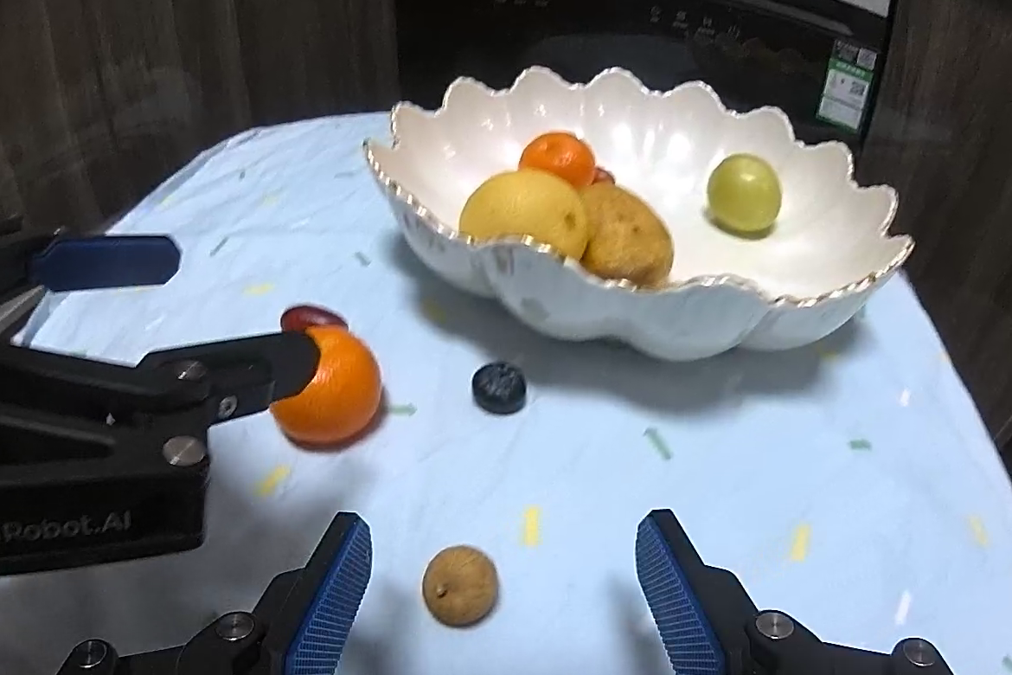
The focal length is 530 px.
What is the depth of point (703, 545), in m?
0.16
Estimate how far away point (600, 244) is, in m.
0.23
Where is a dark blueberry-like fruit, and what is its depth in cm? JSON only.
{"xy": [499, 387], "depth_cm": 20.4}
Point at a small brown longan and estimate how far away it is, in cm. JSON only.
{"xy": [459, 583], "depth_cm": 13.9}
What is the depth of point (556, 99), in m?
0.34
